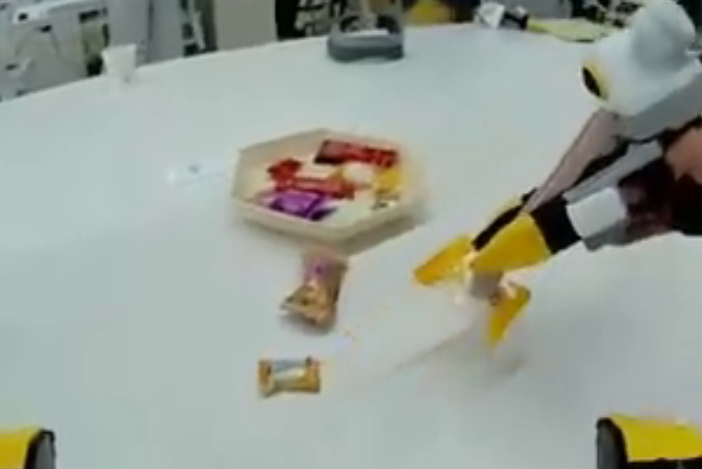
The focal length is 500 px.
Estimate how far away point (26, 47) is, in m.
2.190
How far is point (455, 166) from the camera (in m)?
0.591
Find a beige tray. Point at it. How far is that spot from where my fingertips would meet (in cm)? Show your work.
Where the fingertips would meet: at (307, 390), depth ≈ 12.4 cm
Beige tray: at (341, 227), depth ≈ 43.8 cm
Forward = object depth - fingertip depth = 43.8 - 12.4 = 31.4 cm
Right of the fingertips ≈ 2.4 cm
Down from the fingertips ≈ -2.6 cm
Total distance = sqrt(forward^2 + right^2 + down^2) = sqrt(31.4^2 + 2.4^2 + (-2.6)^2) = 31.6 cm
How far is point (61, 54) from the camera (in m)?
2.234
